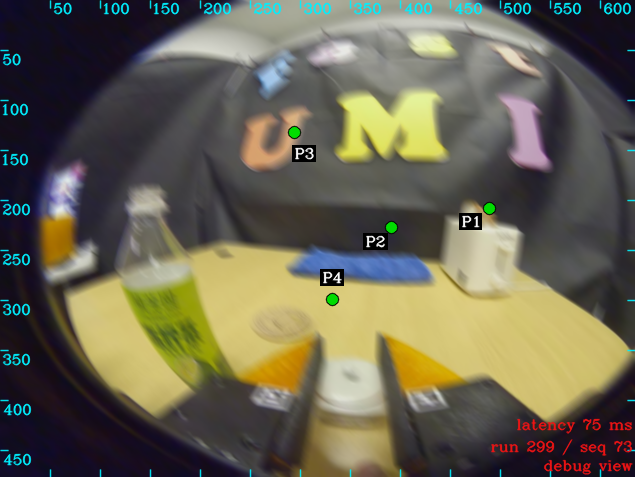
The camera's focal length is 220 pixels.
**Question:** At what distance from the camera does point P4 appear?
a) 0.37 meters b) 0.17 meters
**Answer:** a)

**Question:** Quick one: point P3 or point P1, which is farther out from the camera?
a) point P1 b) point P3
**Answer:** b)

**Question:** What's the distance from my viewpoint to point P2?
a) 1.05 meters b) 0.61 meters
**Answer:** b)

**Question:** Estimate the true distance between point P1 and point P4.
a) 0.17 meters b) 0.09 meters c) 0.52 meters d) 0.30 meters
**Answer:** c)

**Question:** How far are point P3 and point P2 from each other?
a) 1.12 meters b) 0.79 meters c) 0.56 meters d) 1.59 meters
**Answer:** c)

